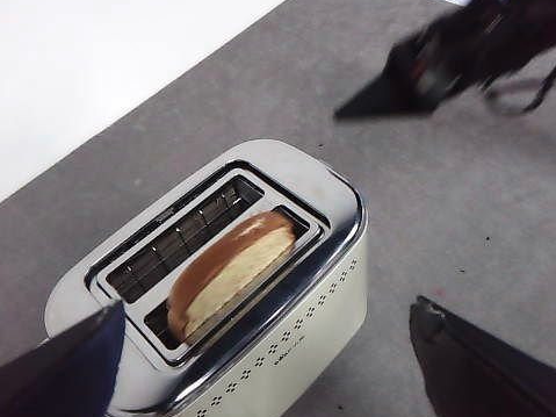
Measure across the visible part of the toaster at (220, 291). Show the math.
Real span: about 21.3 cm
Endpoints: (146, 208), (306, 387)
Apparent span = sqrt((306 - 146)^2 + (387 - 208)^2) = 240 px
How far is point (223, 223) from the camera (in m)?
0.474
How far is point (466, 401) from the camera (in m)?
0.103
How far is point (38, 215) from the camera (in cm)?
70.9
